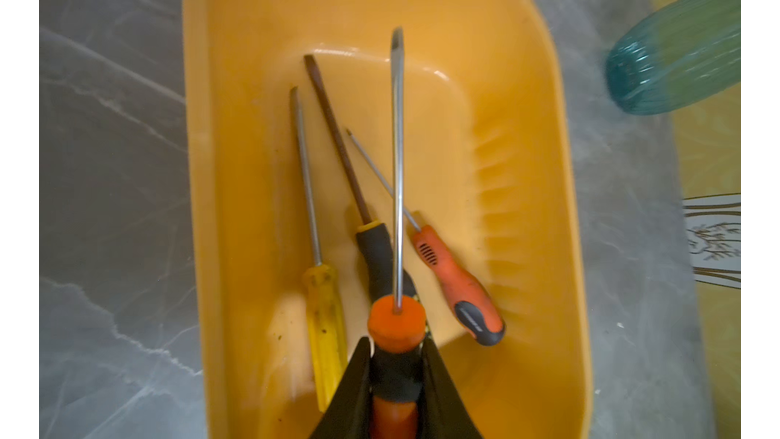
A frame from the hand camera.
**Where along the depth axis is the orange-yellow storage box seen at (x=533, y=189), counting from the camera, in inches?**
5.8

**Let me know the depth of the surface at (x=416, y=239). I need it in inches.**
6.2

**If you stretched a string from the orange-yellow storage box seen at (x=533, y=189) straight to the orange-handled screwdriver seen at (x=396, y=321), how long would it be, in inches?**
4.6

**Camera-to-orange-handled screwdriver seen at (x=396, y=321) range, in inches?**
3.0

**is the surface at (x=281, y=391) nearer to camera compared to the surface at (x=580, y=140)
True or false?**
true

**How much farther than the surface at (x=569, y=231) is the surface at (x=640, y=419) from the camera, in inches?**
5.1

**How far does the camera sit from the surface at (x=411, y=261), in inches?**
6.4

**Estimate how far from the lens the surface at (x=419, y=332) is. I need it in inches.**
2.9

